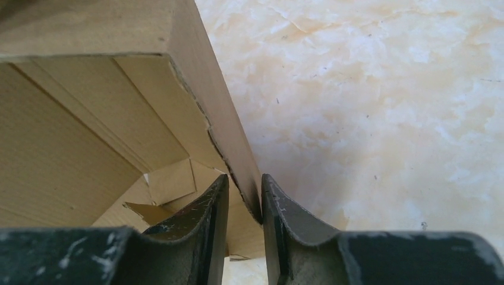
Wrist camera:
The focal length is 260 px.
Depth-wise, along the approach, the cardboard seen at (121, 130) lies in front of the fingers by 5 centimetres.
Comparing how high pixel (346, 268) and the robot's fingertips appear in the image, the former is lower.
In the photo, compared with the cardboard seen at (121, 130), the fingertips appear lower.
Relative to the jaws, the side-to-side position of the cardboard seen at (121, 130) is 9 centimetres left.
